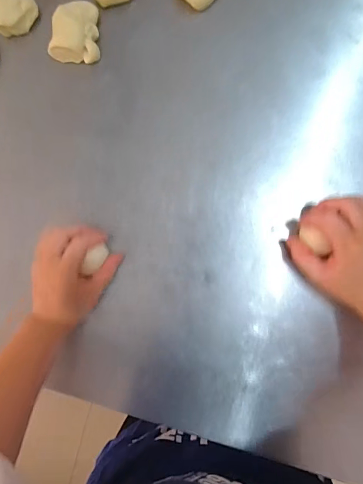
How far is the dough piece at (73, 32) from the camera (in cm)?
48.3
